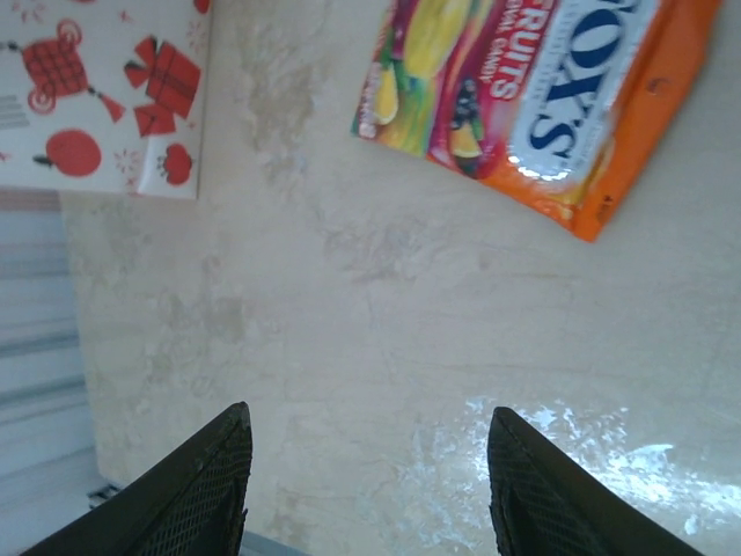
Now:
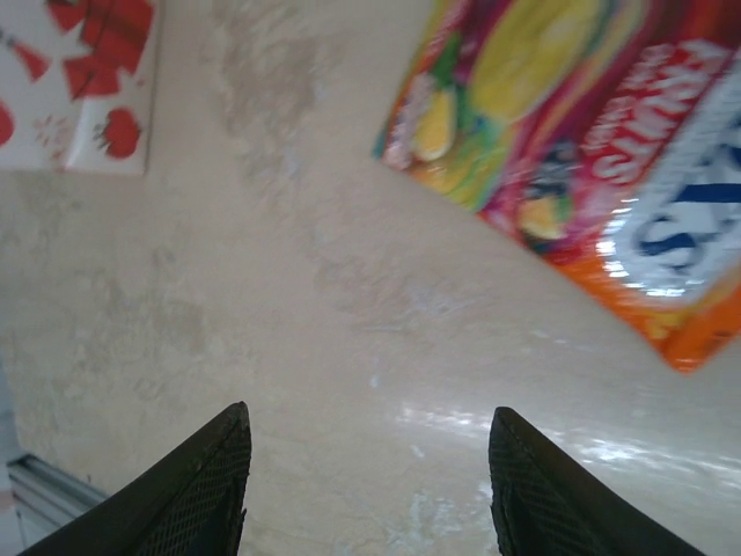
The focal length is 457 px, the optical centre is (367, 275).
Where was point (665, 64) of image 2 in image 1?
[521, 8]
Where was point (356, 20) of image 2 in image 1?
[335, 44]
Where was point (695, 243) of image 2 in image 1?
[569, 130]
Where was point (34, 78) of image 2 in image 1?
[114, 120]
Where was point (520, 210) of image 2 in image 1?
[450, 140]
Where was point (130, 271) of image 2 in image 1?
[186, 283]
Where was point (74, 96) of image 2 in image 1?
[142, 134]
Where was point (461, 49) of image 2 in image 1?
[395, 36]
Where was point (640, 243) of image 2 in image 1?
[532, 140]
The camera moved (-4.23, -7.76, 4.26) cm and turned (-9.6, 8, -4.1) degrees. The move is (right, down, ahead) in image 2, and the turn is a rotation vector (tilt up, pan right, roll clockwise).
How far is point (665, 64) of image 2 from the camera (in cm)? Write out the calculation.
Match in image 1: (521, 8)
Lens distortion: small
Without the rotation = (521, 8) rotated by (9.6, -8, 4.1) degrees = (489, -81)
Parallax in x = 489 − 665 = -176 px
Pixels from centre = 489 − 367 = 122 px
Depth = (focal length × move right − pixels from centre × move ahead) / parallax = (457 × (-4.23) − 122 × 4.26) / (-176) = (-1933.11 − 519.72) / (-176) = -2452.83 / (-176) = 13.9 cm
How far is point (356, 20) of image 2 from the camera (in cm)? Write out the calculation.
Match in image 1: (335, 44)
Lens distortion: small
Without the rotation = (335, 44) rotated by (9.6, -8, 4.1) degrees = (284, -72)
Parallax in y = -72 − 20 = -92 px
Pixels from centre = -72 − 275 = -347 px
Depth = (focal length × move down − pixels from centre × move ahead) / parallax = (457 × (-7.76) − (-347) × 4.26) / (-92) = (-3546.32 − (-1478.22)) / (-92) = -2068.1 / (-92) = 22.5 cm
